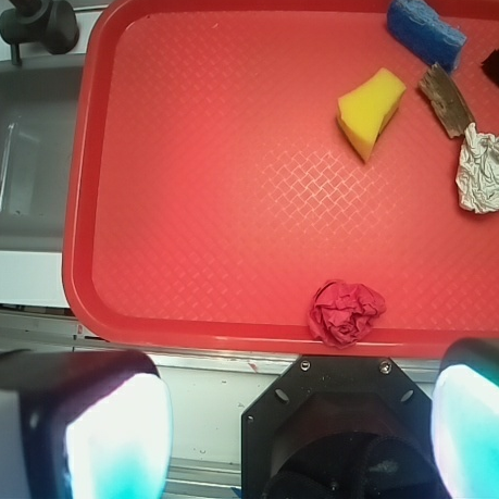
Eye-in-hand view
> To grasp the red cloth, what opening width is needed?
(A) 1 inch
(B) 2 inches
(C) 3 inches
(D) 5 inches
B
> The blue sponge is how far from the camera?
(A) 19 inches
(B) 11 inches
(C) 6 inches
B
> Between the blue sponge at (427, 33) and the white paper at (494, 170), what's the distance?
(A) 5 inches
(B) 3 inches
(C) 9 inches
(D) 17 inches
A
